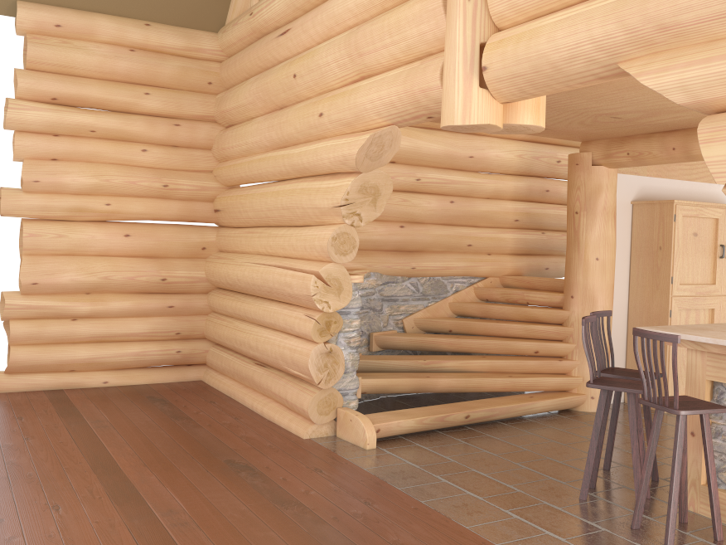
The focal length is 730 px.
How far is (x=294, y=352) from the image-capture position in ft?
22.8

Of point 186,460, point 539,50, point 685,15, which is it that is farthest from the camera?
point 186,460

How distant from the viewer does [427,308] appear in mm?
8894

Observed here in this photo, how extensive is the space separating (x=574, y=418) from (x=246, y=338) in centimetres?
367

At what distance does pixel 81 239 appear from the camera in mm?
8619

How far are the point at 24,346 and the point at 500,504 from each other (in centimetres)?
586

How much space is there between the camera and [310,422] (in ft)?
22.5

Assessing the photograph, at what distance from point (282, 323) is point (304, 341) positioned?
46cm

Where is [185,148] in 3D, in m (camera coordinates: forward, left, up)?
(9.15, 2.21, 1.55)

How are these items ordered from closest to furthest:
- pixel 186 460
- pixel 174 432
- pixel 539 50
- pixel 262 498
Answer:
pixel 539 50
pixel 262 498
pixel 186 460
pixel 174 432

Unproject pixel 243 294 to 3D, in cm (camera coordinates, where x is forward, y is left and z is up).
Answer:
(859, 140, -26)

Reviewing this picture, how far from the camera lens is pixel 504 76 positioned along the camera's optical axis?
447 centimetres

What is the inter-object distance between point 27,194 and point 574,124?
601 centimetres

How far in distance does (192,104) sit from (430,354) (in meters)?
4.25

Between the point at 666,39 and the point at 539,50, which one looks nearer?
the point at 666,39

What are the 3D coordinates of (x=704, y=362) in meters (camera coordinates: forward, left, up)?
(5.10, -2.38, -0.62)

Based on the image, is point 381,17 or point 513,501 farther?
point 381,17

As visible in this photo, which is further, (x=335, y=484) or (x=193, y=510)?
(x=335, y=484)

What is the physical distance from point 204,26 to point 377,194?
13.5ft

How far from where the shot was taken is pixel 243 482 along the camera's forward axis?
5.52m

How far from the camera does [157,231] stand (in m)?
9.10

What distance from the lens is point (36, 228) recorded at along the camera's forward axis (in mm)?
8414

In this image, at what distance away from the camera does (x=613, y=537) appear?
4.68 m
